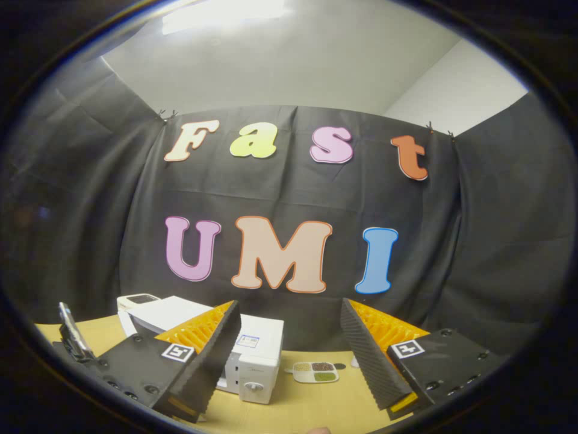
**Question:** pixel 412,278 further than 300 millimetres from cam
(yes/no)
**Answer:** yes

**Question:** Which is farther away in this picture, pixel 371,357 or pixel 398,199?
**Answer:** It would be pixel 398,199.

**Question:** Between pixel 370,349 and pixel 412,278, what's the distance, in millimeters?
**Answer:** I'd say 812 millimetres.

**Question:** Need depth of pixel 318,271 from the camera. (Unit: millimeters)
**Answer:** Roughly 705 millimetres from the viewpoint.

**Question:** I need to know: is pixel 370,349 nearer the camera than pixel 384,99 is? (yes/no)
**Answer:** yes

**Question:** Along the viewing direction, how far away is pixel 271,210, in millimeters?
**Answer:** I'd say 771 millimetres.

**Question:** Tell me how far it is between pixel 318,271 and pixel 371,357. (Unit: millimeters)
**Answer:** I get 662 millimetres.

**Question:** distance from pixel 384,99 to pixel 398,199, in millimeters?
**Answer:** It comes to 1546 millimetres.

